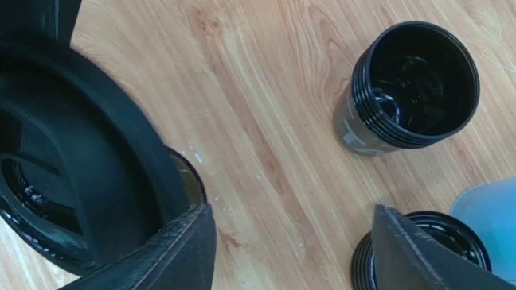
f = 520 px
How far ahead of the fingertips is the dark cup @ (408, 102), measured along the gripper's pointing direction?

9.4 in

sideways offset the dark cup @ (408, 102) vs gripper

Right by 3.9 in

